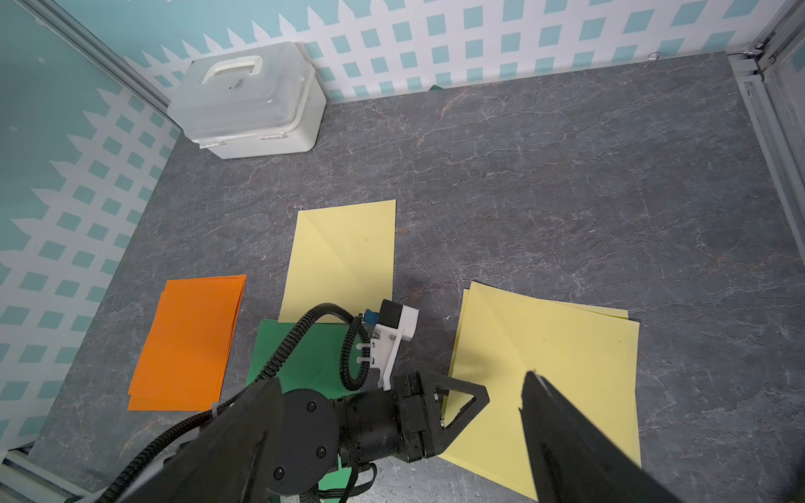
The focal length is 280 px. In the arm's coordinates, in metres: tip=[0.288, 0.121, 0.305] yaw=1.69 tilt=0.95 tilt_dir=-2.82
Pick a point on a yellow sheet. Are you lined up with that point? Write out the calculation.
Yellow sheet: pixel (342, 254)
Going straight down, the gripper lands at: (456, 396)
Offset right in the picture ≈ -0.177 m
Offset up in the picture ≈ 0.195 m
Picture right, in the arm's axes = (cos(yaw), sin(yaw)) = (cos(1.69), sin(1.69)) = (-0.119, 0.993)
Picture up, in the arm's axes = (-sin(yaw), cos(yaw)) = (-0.993, -0.119)
Move = offset right × picture right + offset up × picture up = -0.177 × (-0.119, 0.993) + 0.195 × (-0.993, -0.119) = (-0.173, -0.199) m
Target = tip + move = (0.288, 0.121) + (-0.173, -0.199) = (0.115, -0.078) m
Length of the move = √((-0.173)² + (-0.199)²) = 0.264 m
Lined up (within 0.02 m)? 0.264 ≥ 0.02, so no
